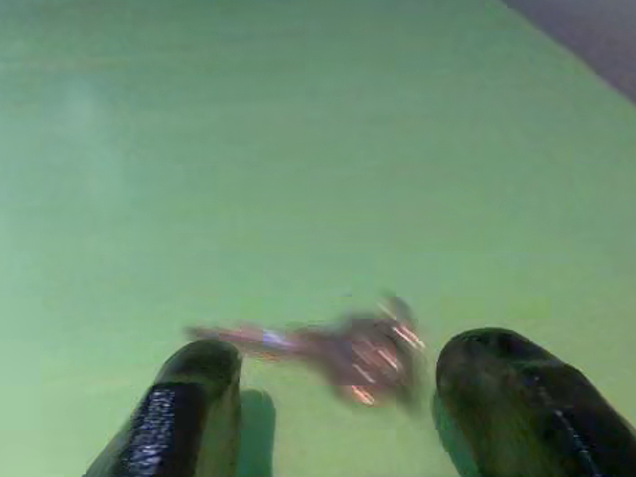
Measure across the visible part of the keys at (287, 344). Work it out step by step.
Real size ≈ 5.6 cm
Edges: (190, 338), (420, 353)
Size in pixels = √((420 - 190)² + (353 - 338)²) = 230 px
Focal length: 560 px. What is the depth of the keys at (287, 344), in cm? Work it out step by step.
Distance = focal length · real size / size in pixels = 560 · 5.6 / 230 = 13.6 cm
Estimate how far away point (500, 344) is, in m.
0.094
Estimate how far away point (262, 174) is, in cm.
19.3
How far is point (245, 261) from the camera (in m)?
0.158
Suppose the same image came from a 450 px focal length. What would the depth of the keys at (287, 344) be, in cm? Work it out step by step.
Distance = focal length · real size / size in pixels = 450 · 5.6 / 230 = 11.0 cm
